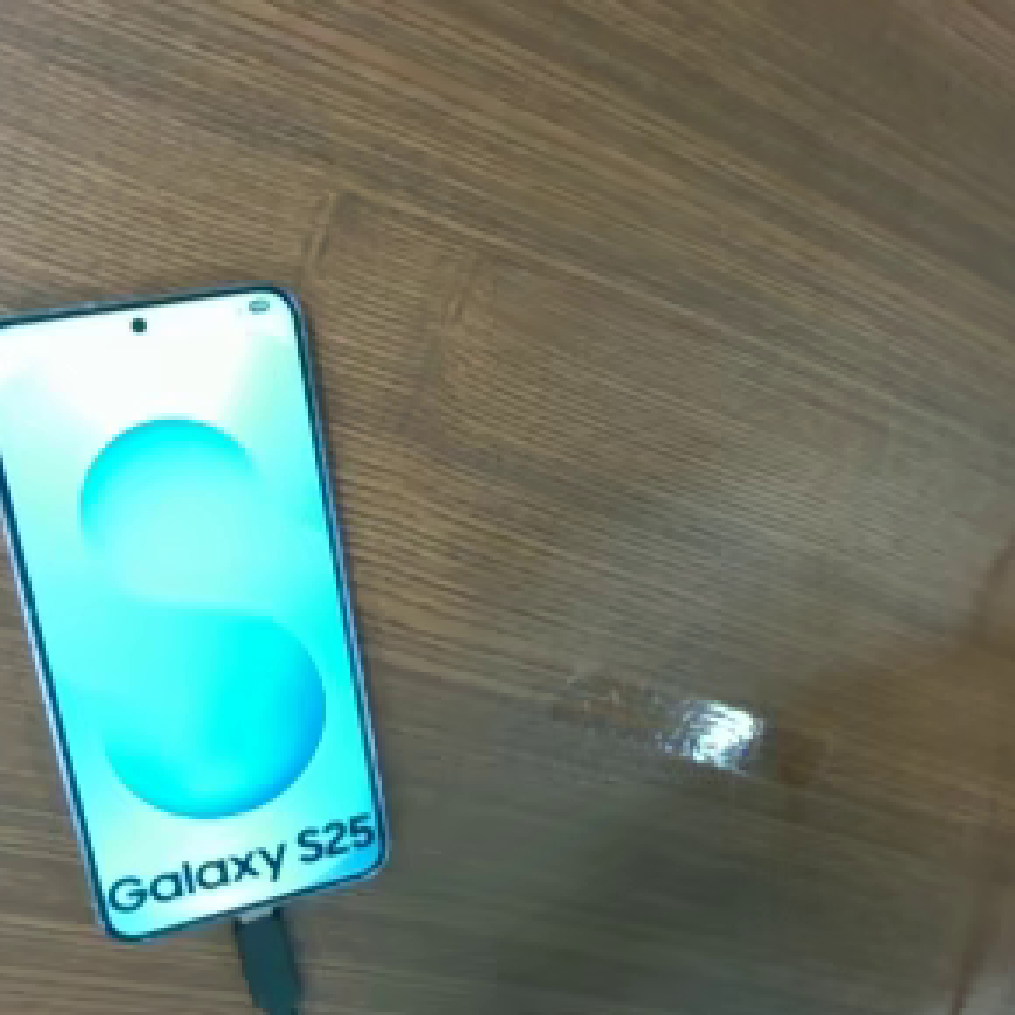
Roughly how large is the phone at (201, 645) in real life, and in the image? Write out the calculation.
True span: about 14.5 cm
Opposite edges: (128, 303), (258, 908)
Span in the image = sqrt((258 - 128)^2 + (908 - 303)^2) = 619 px
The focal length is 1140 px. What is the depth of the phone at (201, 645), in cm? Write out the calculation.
Depth = focal length * true span / span in the image = 1140 * 14.5 / 619 = 26.7 cm
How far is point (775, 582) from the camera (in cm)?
32.0
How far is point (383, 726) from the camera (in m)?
0.286
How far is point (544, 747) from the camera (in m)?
0.303
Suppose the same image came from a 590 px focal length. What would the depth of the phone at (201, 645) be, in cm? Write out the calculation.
Depth = focal length * true span / span in the image = 590 * 14.5 / 619 = 13.8 cm
